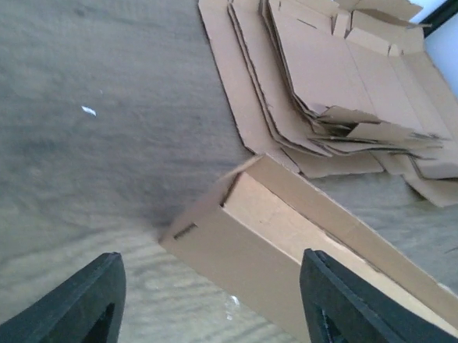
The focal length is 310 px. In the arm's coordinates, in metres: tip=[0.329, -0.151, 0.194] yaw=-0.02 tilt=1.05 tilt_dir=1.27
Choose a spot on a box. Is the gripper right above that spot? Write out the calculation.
Box: at (245, 235)
Spot straight below the gripper: (112, 316)
Error right in the image ≈ 0.052 m
Error up in the image ≈ 0.036 m
Image right, in the arm's axes = (cos(yaw), sin(yaw)) = (cos(-0.02), sin(-0.02)) = (1.000, -0.020)
Image up, in the arm's axes = (-sin(yaw), cos(yaw)) = (0.020, 1.000)
Move = error right × image right + error up × image up = 0.052 × (1.000, -0.020) + 0.036 × (0.020, 1.000) = (0.053, 0.035) m
Goal = tip + move = (0.329, -0.151) + (0.053, 0.035) = (0.382, -0.116) m
Distance to move = √(0.053² + 0.035²) = 0.064 m
Lined up (within 0.02 m)? 0.064 ≥ 0.02, so no
